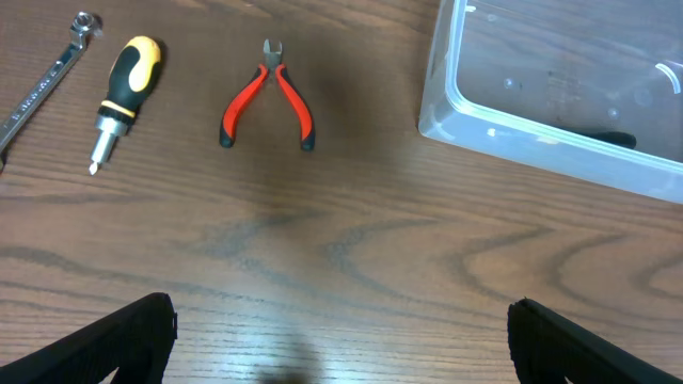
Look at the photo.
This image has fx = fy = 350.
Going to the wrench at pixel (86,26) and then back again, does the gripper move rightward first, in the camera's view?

No.

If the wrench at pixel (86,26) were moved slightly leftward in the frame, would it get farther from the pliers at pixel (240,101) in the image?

Yes.

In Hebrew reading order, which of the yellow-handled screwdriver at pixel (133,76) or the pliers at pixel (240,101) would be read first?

The pliers.

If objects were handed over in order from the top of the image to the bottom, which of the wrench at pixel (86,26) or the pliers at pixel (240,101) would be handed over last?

The pliers.

